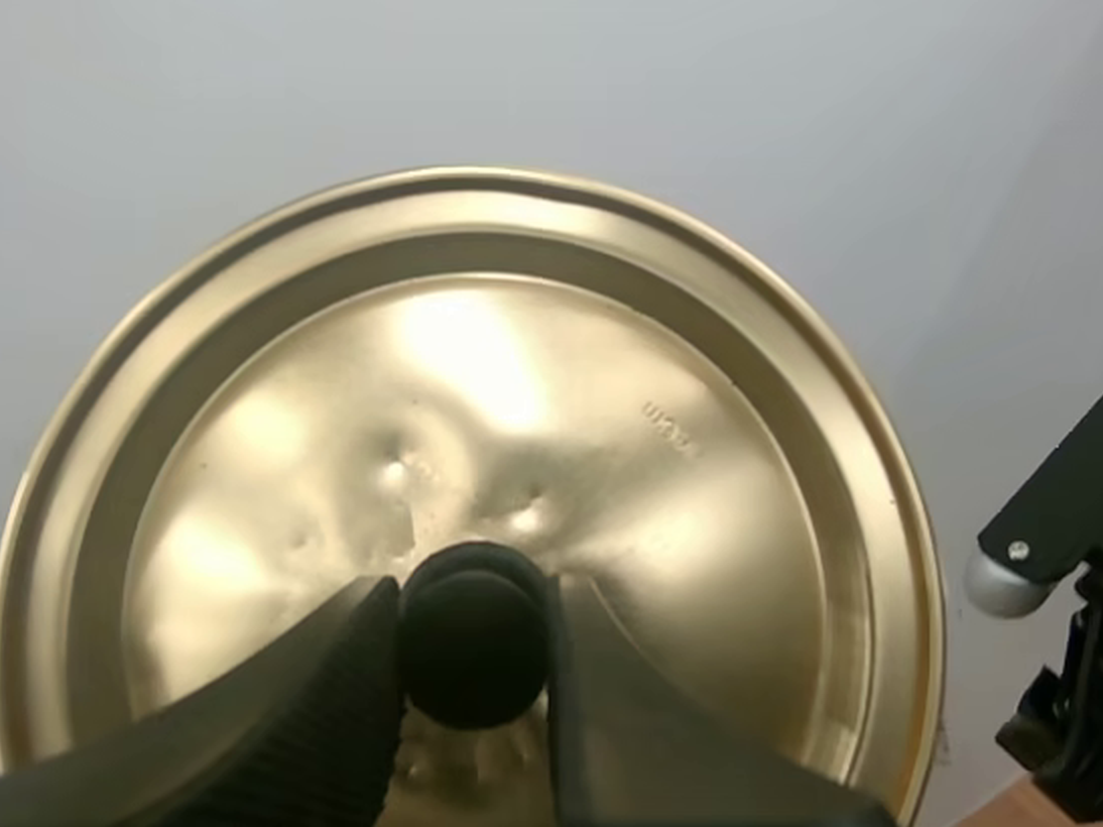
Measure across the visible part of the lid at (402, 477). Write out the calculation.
Actual span ≈ 15.6 cm
Opposite edges: (35, 455), (923, 509)
Span in pixels = √((923 - 35)² + (509 - 455)²) = 890 px
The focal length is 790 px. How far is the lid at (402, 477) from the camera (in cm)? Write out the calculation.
Depth = focal length · actual span / span in pixels = 790 · 15.6 / 890 = 13.8 cm
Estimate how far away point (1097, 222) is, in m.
0.557
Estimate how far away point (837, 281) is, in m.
0.496
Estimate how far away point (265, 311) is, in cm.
14.3
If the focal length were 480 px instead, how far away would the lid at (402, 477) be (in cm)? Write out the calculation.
Depth = focal length · actual span / span in pixels = 480 · 15.6 / 890 = 8.4 cm
